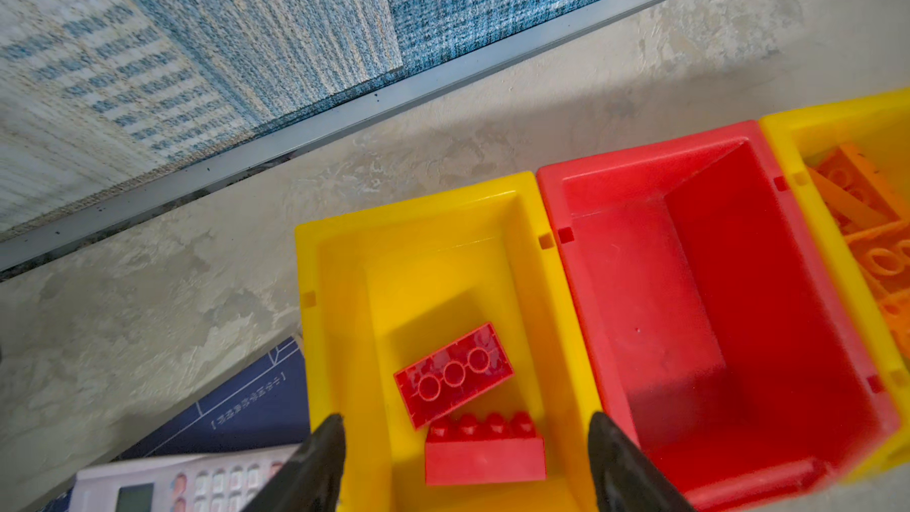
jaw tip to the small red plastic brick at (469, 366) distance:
112mm
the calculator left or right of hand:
left
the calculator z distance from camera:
180mm
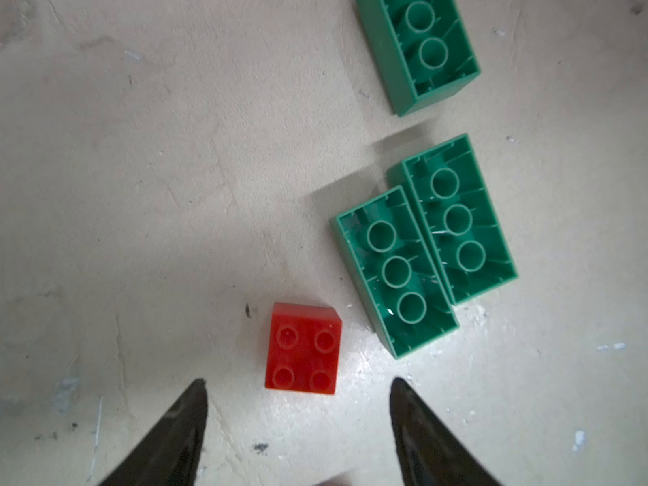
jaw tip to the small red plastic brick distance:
25mm
